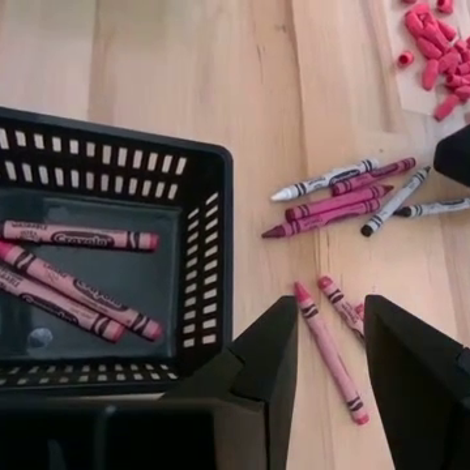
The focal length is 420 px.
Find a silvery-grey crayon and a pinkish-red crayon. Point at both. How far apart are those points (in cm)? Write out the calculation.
Silvery-grey crayon: pixel (380, 217), depth: about 29.6 cm
Pinkish-red crayon: pixel (325, 344), depth: about 25.5 cm
Offset across the image: about 8.9 cm
Depth offset = 29.6 - 25.5 = 4.1 cm
Distance = sqrt(offset across the image^2 + depth offset^2) = sqrt(8.9^2 + 4.1^2) = 9.8 cm
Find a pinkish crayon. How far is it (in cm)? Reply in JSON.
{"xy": [24, 260], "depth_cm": 19.7}
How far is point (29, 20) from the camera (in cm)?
23.9
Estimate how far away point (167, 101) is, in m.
0.261
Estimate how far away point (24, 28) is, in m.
0.236
